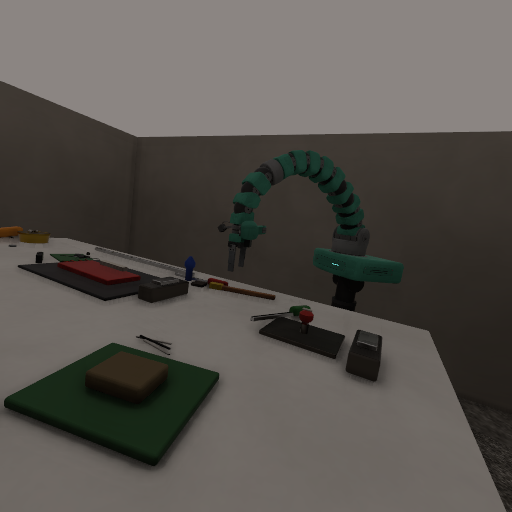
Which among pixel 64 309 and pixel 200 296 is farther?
pixel 200 296

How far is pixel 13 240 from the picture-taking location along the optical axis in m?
1.428

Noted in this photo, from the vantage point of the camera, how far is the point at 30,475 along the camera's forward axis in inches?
10.35

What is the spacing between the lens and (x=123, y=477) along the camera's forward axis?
27.4 cm

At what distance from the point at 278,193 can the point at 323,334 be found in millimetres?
1885

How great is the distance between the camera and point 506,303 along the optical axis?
69.25 inches

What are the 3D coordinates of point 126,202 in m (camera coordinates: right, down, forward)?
(-1.528, -0.631, 3.186)

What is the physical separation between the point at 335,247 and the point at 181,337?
0.932m

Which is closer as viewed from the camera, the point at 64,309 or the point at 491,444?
the point at 64,309

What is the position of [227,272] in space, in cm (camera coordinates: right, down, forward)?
(-28.5, 16.5, 270.3)

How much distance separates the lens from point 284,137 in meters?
2.369

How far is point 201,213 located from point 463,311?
2360 millimetres

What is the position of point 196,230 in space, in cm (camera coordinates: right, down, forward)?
(-62.8, -26.9, 284.8)

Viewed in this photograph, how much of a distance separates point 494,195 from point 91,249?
2.498 meters

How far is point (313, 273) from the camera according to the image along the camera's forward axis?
2315 millimetres

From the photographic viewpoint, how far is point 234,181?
102.93 inches

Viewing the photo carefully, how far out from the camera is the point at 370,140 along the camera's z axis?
2.067 metres

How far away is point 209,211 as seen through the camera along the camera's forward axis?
2.762m

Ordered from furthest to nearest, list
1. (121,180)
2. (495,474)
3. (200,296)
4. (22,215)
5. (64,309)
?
(121,180)
(22,215)
(495,474)
(200,296)
(64,309)

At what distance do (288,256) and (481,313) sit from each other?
1.416 meters

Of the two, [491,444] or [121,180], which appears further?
[121,180]

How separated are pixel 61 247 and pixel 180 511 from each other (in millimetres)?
1536

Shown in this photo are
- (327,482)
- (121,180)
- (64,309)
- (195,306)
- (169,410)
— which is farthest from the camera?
(121,180)
